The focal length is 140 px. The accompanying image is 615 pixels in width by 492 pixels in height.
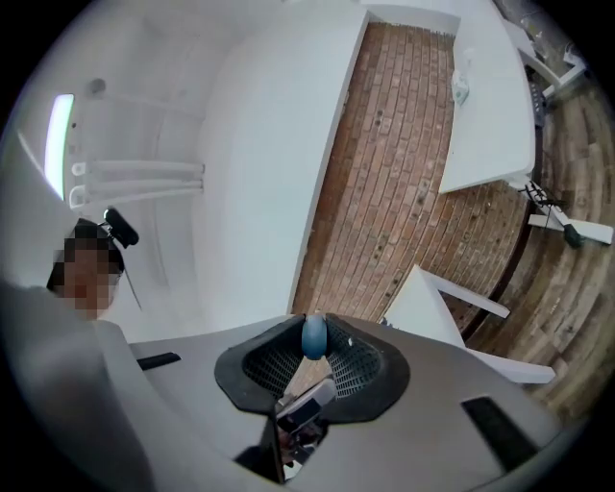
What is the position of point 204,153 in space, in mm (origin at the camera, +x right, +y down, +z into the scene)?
(-1179, -984, 1198)

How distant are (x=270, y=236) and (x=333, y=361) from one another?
98.5cm

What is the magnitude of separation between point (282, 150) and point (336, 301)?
1.114 metres

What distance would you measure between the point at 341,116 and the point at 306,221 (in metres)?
0.719

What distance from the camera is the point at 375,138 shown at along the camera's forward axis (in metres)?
0.700

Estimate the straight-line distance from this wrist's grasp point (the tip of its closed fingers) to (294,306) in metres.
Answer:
1.258

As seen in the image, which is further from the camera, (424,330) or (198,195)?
(198,195)

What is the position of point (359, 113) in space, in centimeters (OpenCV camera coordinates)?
(28.5, -79.9, 68.9)

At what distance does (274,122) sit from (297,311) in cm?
151.4

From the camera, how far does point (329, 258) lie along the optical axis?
999 mm

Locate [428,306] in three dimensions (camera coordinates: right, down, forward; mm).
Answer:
(398, 215, 404)

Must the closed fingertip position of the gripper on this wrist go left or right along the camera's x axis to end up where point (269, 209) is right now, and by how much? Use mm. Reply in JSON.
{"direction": "left", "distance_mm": 292}

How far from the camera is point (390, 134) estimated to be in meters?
0.655

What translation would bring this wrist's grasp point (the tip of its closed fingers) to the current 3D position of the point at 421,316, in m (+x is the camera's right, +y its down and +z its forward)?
(0.391, 0.205, 0.309)

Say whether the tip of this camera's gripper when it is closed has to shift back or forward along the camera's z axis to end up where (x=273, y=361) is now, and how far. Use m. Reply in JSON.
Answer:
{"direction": "back", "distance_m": 0.045}

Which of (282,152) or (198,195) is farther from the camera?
(198,195)

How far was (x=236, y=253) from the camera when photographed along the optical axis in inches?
48.10

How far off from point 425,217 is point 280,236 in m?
0.898

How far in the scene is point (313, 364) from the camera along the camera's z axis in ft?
4.453

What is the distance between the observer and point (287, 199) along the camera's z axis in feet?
2.882

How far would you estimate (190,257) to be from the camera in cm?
172.7

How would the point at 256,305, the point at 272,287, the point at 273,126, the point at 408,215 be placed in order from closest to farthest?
the point at 408,215 < the point at 273,126 < the point at 272,287 < the point at 256,305

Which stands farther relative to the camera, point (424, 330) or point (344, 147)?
point (344, 147)

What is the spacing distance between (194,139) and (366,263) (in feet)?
7.297

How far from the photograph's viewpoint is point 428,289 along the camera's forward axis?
452 mm

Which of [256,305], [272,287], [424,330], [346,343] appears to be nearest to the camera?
[346,343]

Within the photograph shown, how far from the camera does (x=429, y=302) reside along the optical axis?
16.09 inches
